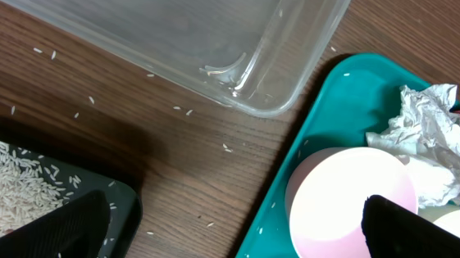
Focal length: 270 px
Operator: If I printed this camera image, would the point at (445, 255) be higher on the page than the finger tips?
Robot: no
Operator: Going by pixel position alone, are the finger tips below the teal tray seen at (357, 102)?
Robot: yes
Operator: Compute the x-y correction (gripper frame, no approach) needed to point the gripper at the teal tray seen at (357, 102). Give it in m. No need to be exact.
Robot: 0.12m to the right / 0.04m down
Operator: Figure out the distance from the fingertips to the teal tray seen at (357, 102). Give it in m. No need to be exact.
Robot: 0.21m
